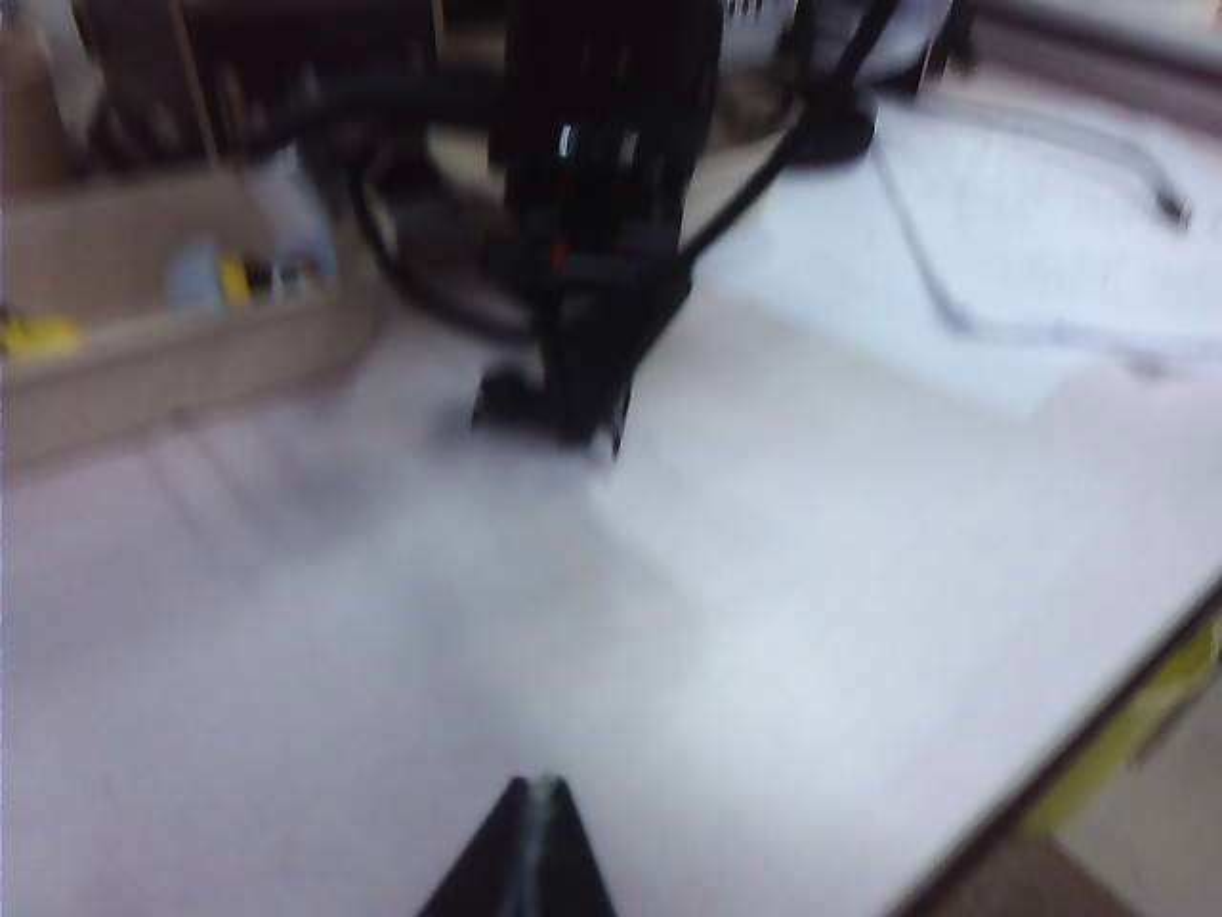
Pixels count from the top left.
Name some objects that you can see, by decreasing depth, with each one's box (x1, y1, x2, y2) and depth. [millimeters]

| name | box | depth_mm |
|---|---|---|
| beige tray | [2, 172, 384, 468] | 338 |
| yellow object | [218, 256, 252, 309] | 325 |
| yellow object | [0, 315, 84, 361] | 311 |

